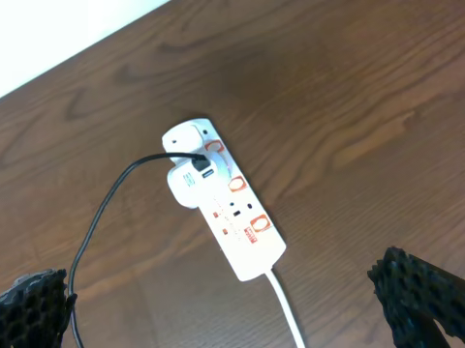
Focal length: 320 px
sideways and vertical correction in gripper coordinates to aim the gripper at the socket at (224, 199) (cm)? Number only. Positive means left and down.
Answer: [-1.6, 11.2]
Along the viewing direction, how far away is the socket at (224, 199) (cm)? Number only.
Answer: 37.2
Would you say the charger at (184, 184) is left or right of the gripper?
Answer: left
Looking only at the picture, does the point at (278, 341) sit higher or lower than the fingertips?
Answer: lower
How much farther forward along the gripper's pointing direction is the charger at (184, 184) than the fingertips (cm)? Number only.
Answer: 24.2
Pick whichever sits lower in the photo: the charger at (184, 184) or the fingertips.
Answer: the fingertips
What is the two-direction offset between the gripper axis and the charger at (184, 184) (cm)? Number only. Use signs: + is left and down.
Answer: [2.9, 8.7]
